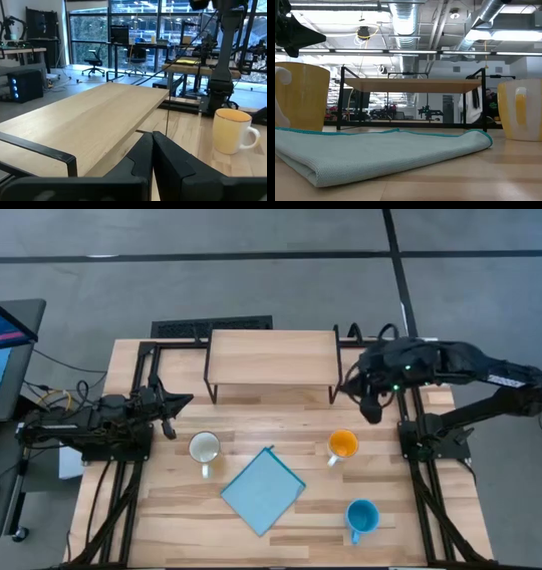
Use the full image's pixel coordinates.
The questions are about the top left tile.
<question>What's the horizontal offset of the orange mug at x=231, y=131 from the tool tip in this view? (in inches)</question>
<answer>9.1 to the right</answer>
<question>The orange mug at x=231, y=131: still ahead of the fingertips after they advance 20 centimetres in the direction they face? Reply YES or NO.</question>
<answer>YES</answer>
